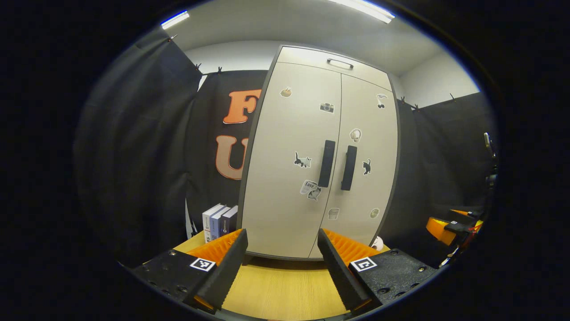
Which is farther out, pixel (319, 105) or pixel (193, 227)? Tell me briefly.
Pixel (193, 227), I'd say.
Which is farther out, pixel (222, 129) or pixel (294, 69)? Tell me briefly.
Pixel (222, 129), I'd say.
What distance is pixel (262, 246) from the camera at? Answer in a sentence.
That's 42.4 cm.
